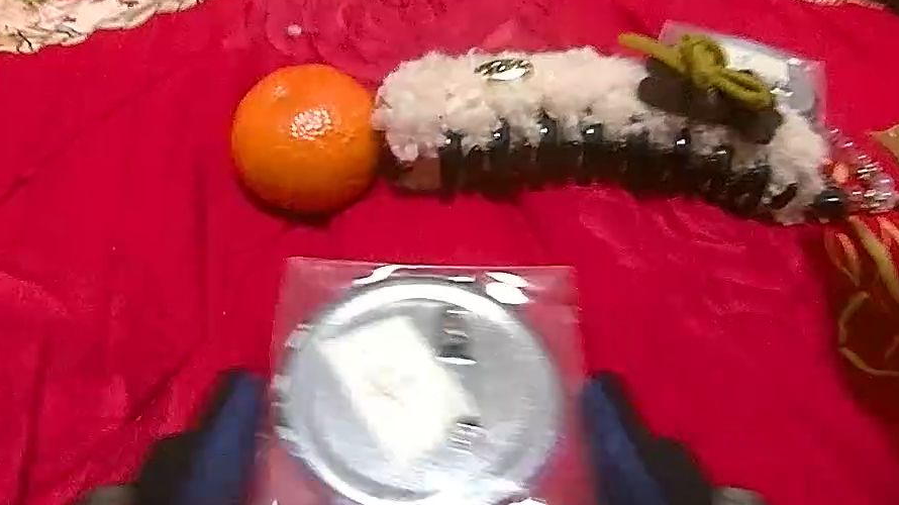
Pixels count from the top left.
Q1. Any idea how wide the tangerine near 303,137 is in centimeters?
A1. 4 cm

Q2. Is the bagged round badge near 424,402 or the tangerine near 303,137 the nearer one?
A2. the bagged round badge

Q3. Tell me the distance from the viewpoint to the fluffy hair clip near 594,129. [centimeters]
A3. 15 cm

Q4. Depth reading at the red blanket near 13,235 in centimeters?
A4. 14 cm

